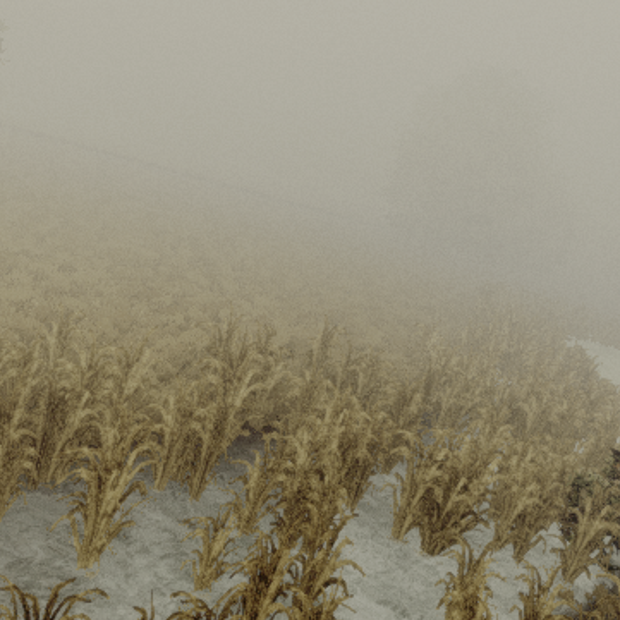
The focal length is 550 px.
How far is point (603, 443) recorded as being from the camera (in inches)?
458

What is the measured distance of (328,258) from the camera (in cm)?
3064

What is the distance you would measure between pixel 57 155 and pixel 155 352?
32.8 meters

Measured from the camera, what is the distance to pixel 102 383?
26.4ft

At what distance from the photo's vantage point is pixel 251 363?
35.5 feet

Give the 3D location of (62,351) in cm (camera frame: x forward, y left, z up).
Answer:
(955, 401, -65)

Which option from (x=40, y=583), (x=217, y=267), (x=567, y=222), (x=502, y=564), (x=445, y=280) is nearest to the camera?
(x=40, y=583)

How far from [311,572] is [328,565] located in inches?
10.4

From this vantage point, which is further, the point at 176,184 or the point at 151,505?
the point at 176,184

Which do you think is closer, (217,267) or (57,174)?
(217,267)

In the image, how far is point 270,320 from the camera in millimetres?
16037

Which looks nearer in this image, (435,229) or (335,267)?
(335,267)

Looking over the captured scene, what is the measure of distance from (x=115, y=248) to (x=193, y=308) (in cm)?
560

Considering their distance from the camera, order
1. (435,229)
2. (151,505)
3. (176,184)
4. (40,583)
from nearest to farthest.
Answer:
(40,583)
(151,505)
(176,184)
(435,229)

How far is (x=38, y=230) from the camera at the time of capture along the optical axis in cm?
1871

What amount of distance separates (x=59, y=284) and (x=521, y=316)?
714 inches

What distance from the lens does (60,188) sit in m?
26.7

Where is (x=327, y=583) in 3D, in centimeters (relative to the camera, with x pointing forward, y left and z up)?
(629, -23, -304)
